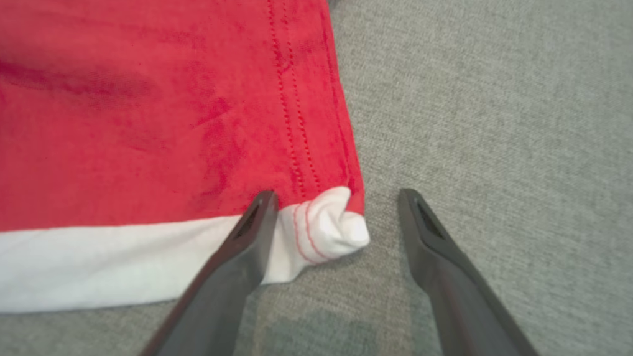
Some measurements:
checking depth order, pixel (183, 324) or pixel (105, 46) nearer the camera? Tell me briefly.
Should be pixel (183, 324).
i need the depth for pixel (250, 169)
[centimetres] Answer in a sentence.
Pixel (250, 169) sits about 10.0 cm away.
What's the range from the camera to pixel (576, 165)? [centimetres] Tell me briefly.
About 10.9 cm from the camera.
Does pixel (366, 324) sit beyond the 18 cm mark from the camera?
no
